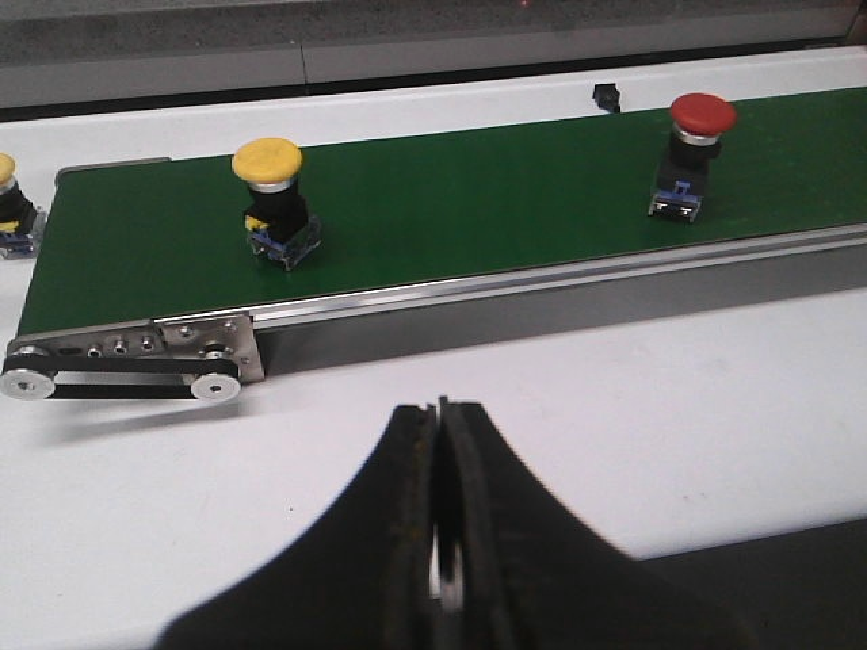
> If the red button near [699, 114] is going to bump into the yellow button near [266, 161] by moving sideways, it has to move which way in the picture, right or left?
Left
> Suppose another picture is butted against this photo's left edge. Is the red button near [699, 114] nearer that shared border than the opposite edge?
No
